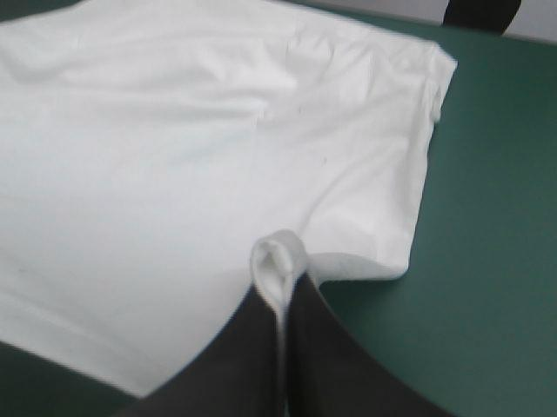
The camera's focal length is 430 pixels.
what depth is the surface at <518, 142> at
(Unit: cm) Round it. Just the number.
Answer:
36
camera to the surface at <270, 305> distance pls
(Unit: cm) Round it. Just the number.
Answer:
10
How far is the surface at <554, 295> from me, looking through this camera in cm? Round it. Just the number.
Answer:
31
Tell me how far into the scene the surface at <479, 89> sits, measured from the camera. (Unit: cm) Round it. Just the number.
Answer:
39
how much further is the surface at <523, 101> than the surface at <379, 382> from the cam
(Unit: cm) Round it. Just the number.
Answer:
30
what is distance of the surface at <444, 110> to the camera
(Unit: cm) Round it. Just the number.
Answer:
38
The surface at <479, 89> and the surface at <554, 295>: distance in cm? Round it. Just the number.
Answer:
18
